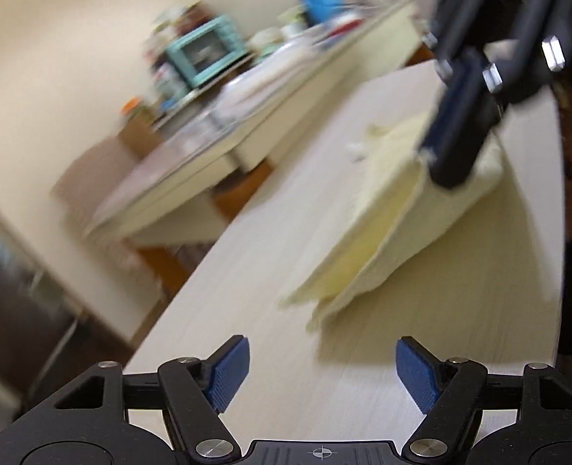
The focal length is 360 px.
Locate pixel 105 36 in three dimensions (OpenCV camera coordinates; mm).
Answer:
(-1050, -1121, 1664)

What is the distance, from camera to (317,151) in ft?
1.624

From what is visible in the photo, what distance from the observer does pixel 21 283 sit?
2385 millimetres

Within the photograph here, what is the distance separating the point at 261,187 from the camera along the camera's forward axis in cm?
51.8

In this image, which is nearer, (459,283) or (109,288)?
(459,283)

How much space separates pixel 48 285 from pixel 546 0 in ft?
9.445

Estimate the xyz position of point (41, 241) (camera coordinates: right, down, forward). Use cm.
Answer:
(-120.6, 2.5, 149.1)

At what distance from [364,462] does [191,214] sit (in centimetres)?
60.3

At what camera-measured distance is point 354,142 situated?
1.446ft

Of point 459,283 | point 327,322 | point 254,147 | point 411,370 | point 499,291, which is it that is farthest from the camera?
point 254,147

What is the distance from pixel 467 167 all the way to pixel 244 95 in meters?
0.564

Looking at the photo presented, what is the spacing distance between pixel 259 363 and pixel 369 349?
0.085 meters

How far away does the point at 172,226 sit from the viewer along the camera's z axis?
2.327 ft

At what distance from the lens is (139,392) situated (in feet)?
0.273

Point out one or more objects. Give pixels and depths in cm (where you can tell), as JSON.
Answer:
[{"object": "pale yellow towel", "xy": [397, 236]}, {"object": "teal oven", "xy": [204, 47], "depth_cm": 182.0}, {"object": "white table", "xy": [282, 284]}]

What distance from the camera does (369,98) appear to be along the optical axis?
1.790 ft

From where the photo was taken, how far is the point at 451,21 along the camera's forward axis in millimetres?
137

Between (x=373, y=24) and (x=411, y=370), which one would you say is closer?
(x=411, y=370)
